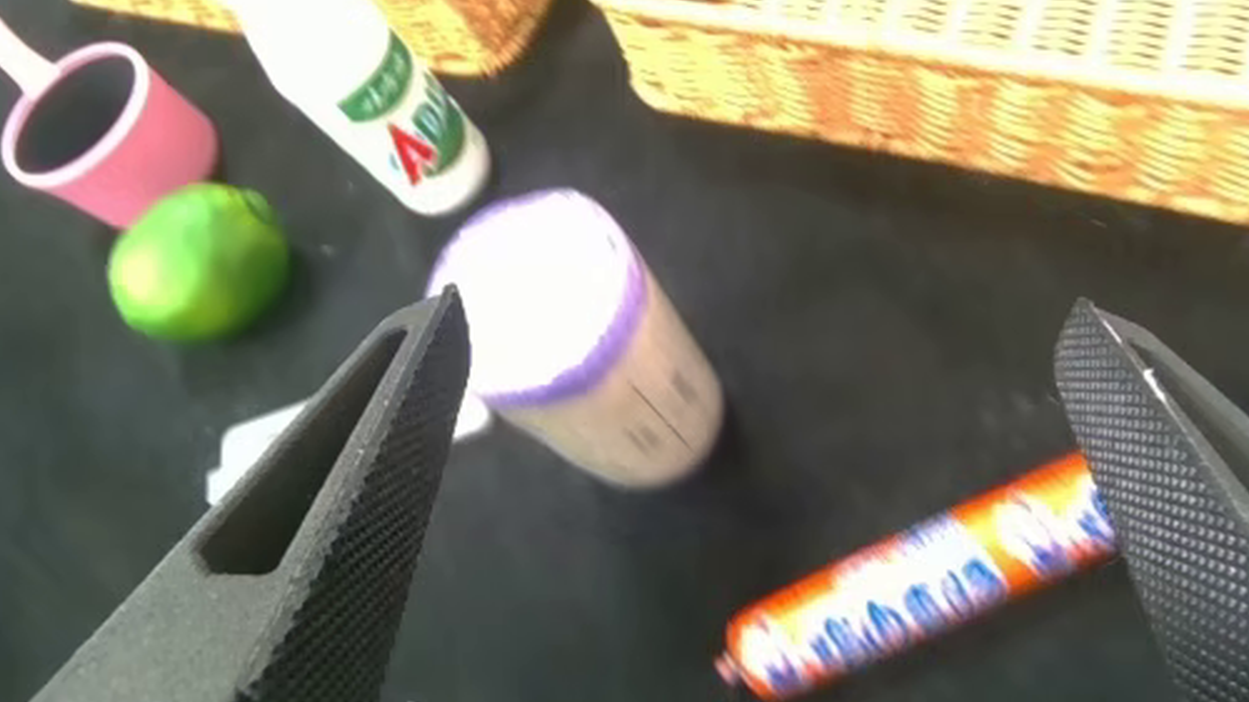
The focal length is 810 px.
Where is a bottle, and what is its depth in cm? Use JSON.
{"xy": [343, 68], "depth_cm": 31.3}
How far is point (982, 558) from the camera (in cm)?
24.9
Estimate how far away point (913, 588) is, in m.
0.25
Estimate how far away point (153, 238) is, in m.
0.36
